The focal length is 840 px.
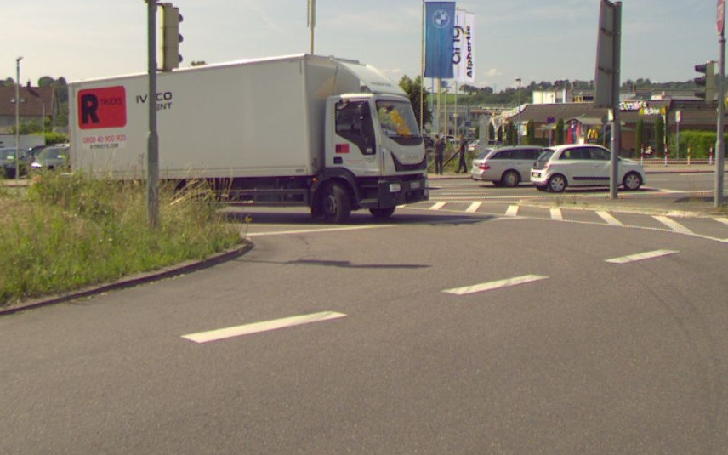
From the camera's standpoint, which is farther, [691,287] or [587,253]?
[587,253]

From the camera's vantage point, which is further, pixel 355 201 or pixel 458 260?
pixel 355 201

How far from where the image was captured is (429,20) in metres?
40.4

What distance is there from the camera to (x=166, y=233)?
475 inches

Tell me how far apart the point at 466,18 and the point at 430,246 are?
3285 cm

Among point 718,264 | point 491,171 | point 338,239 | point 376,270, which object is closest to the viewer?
point 376,270

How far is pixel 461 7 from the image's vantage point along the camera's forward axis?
42.9m

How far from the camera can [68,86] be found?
20975mm

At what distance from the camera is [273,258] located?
10898 millimetres

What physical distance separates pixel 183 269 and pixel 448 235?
19.8 feet

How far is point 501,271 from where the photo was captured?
9549mm

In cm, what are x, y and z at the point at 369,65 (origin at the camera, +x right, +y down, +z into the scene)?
(12, -359, 1946)

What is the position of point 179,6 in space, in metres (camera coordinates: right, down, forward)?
(-2.48, -2.84, 10.90)

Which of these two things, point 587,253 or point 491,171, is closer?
point 587,253

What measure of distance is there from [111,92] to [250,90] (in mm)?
4237

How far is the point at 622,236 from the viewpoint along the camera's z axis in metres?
13.4

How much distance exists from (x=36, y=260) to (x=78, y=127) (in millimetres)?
13462

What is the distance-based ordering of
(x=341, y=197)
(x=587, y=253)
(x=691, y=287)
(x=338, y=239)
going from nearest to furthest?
(x=691, y=287) → (x=587, y=253) → (x=338, y=239) → (x=341, y=197)

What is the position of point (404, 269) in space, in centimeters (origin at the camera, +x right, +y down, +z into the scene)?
(43, 44, 978)

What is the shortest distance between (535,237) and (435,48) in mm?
28414

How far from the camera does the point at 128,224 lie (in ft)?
33.0

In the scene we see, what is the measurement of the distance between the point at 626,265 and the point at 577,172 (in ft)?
63.1

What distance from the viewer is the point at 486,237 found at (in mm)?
13507
